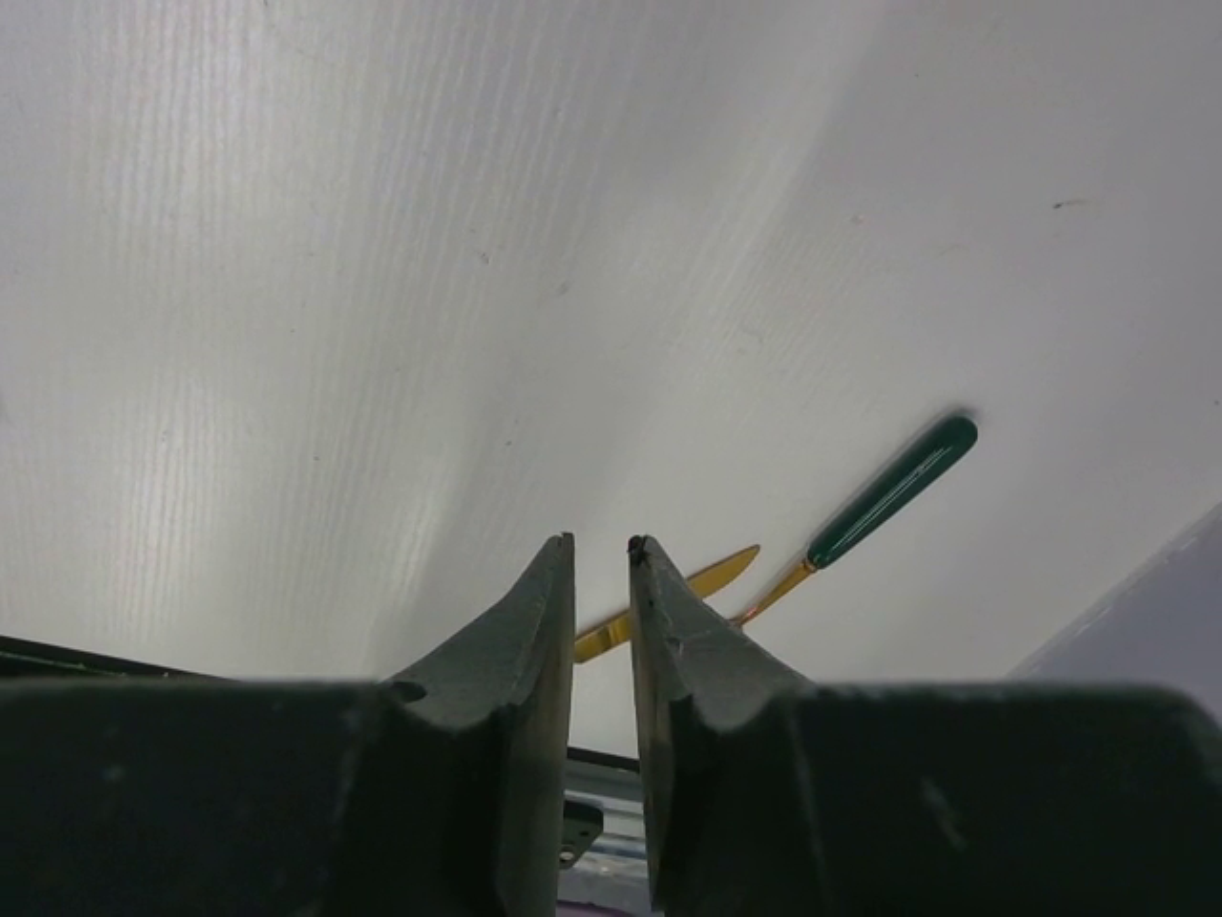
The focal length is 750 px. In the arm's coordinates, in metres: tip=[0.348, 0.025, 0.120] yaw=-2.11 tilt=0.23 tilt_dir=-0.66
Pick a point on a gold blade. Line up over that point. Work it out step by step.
Gold blade: pixel (718, 574)
Going straight down, the gripper lands at: (593, 302)
Offset right in the picture ≈ 0.051 m
Offset up in the picture ≈ -0.126 m
Picture right, in the arm's axes = (cos(yaw), sin(yaw)) = (cos(-2.11), sin(-2.11)) = (-0.513, -0.858)
Picture up, in the arm's axes = (-sin(yaw), cos(yaw)) = (0.858, -0.513)
Move = offset right * picture right + offset up * picture up = 0.051 * (-0.513, -0.858) + (-0.126) * (0.858, -0.513) = (-0.134, 0.021) m
New position = tip + move = (0.348, 0.025) + (-0.134, 0.021) = (0.214, 0.046) m
Length of the move = sqrt((-0.134)^2 + 0.021^2) = 0.136 m
Lined up already (within 0.02 m)? 0.136 >= 0.02, so no
